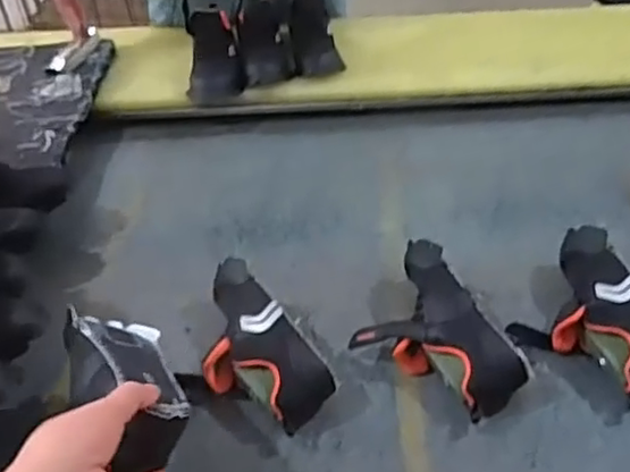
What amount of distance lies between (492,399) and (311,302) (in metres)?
0.25

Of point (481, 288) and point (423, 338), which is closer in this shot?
point (423, 338)

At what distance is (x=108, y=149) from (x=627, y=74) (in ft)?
2.73

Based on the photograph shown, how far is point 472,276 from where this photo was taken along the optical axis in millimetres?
839

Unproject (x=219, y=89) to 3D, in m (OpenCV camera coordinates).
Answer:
(-0.146, -0.226, 1.091)

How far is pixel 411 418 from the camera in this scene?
0.69 meters

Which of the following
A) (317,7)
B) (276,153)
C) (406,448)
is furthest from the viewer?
(317,7)

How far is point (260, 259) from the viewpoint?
0.89m

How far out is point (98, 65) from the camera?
1.19m

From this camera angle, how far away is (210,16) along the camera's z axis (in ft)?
3.68

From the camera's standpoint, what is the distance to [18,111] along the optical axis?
3.484 feet

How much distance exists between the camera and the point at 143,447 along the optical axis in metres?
0.52

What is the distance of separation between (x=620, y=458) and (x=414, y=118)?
0.65 metres

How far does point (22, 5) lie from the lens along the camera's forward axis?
2.55 metres

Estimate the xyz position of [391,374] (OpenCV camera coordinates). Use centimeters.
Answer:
(7.9, 14.5, 72.9)

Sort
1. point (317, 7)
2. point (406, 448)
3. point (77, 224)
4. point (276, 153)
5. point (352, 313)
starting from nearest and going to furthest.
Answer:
point (406, 448)
point (352, 313)
point (77, 224)
point (276, 153)
point (317, 7)

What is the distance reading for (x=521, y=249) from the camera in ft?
2.84

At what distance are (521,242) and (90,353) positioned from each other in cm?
53.9

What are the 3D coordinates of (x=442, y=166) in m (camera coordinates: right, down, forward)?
(0.186, -0.102, 1.018)

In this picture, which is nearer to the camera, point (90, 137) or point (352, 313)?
point (352, 313)

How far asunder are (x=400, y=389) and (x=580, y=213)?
0.38 meters

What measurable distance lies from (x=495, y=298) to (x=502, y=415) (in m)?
0.16

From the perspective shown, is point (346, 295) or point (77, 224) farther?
point (77, 224)
